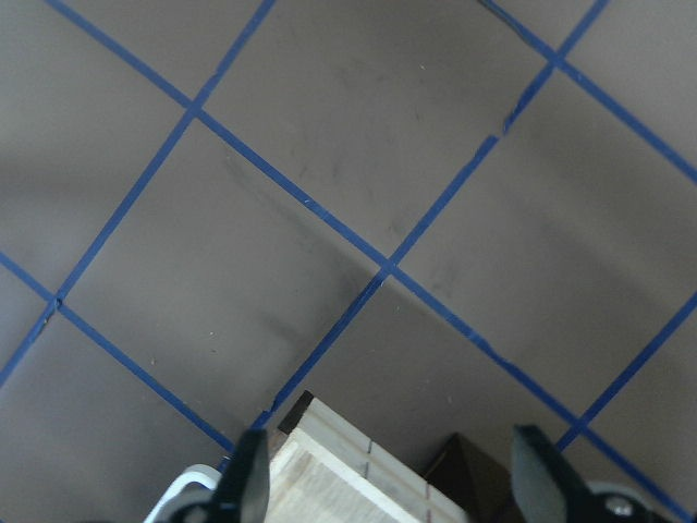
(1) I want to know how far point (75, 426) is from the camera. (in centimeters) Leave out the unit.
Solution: 52.7
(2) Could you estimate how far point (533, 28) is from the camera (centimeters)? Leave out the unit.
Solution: 45.3
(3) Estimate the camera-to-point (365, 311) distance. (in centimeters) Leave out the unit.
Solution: 49.2
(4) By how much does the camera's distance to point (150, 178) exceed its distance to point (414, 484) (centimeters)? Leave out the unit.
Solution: 12.9
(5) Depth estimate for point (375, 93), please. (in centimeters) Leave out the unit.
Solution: 46.9
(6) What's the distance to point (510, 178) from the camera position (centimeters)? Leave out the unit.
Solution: 46.9
